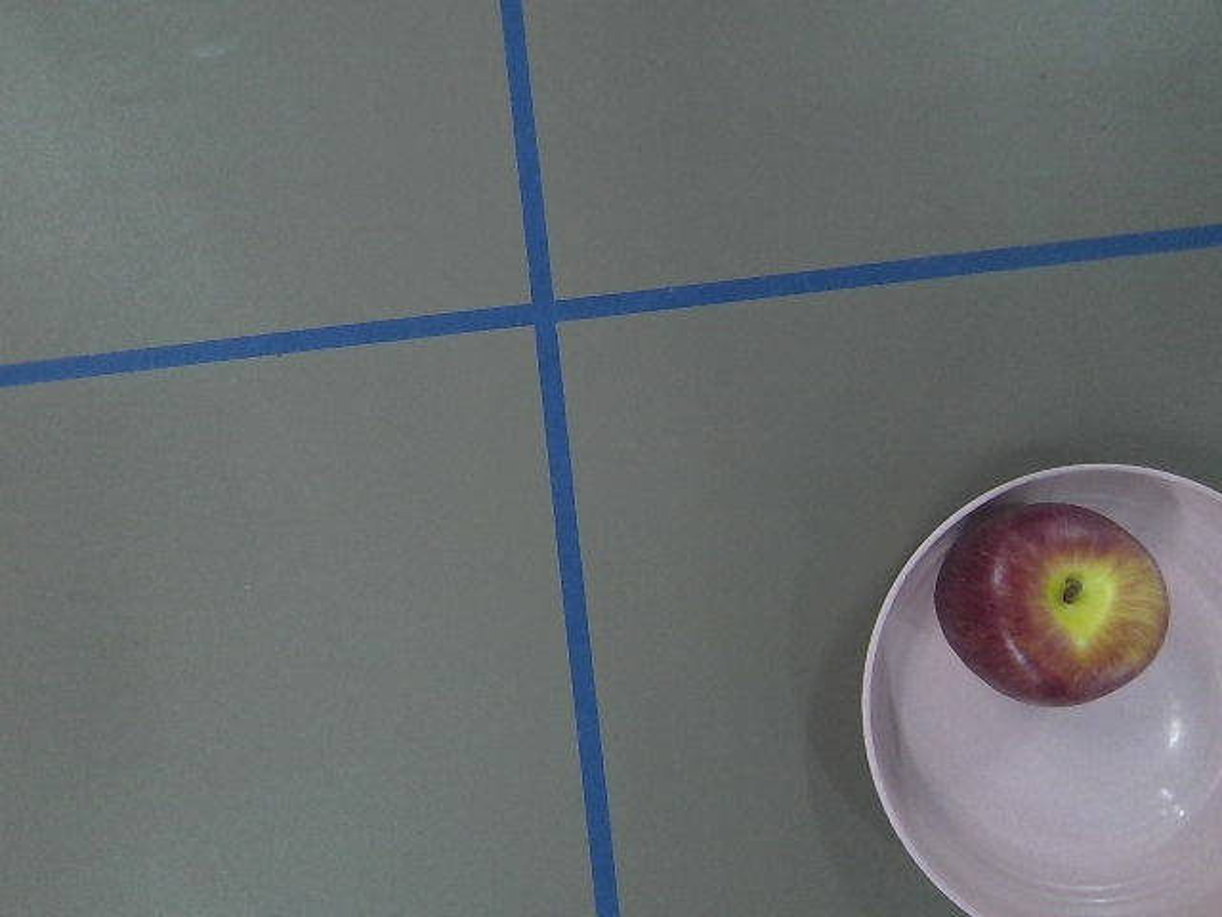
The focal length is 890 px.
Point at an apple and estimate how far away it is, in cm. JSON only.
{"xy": [1051, 597], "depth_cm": 32.3}
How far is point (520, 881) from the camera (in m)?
0.394
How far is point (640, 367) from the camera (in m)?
0.406
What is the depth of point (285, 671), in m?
0.403
